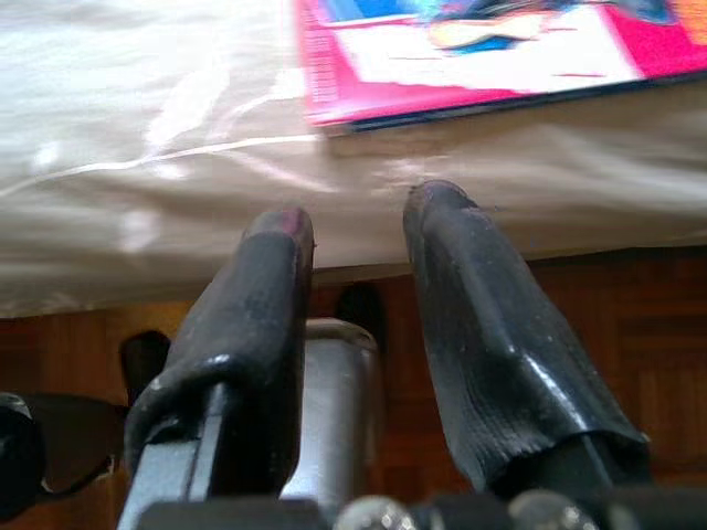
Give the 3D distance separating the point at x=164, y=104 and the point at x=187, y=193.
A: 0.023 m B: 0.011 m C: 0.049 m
C
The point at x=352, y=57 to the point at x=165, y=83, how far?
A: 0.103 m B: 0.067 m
A
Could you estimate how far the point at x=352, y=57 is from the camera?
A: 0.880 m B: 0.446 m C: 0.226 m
C
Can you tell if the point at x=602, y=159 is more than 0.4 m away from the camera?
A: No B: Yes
A
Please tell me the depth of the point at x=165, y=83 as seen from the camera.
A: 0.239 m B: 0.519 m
A
